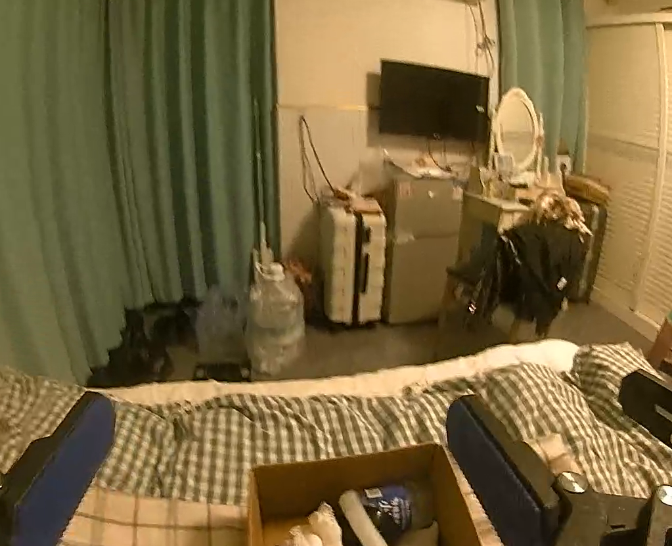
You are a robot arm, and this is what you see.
What's the 3D distance the surface at (349, 340) to the surface at (326, 223)?
Answer: The distance is about 59 cm.
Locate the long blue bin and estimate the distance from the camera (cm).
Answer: This photo doesn't show any long blue bin.
Give a pixel on the dark blue package, and its distance along the optical axis in cm.
Answer: (391, 506), 39 cm
Find a suitcase. Give the pixel, then the depth in cm.
Answer: (354, 269), 197 cm
At which pixel can you see the open cardboard box, and how far away, in cm?
Answer: (465, 527), 33 cm
If I'm looking through this camera, how far away is the surface at (380, 364)?
Answer: I'd estimate 184 cm.
